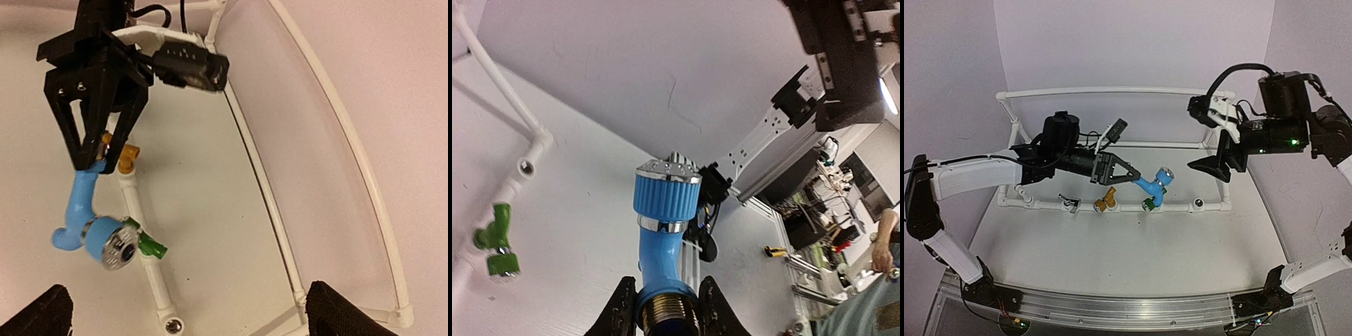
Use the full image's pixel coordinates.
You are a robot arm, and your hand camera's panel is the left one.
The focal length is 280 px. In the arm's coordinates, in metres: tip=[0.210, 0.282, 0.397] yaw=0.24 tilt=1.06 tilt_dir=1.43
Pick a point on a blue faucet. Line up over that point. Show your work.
Blue faucet: pixel (87, 219)
Going straight down, the gripper lands at: (58, 286)
Error right in the image ≈ -0.017 m, after correcting for the viewing angle (in raw pixels, the point is right of the landing spot)
Error up in the image ≈ 0.056 m
Image right, in the arm's axes = (cos(yaw), sin(yaw)) = (cos(0.24), sin(0.24)) = (0.971, 0.238)
Image up, in the arm's axes = (-sin(yaw), cos(yaw)) = (-0.238, 0.971)
Move = error right × image right + error up × image up = -0.017 × (0.971, 0.238) + 0.056 × (-0.238, 0.971) = (-0.030, 0.050) m
New position = tip + move = (0.210, 0.282) + (-0.030, 0.050) = (0.180, 0.332) m
Distance to move = √((-0.030)² + 0.050²) = 0.058 m
Lined up already (within 0.02 m)? 0.058 ≥ 0.02, so no
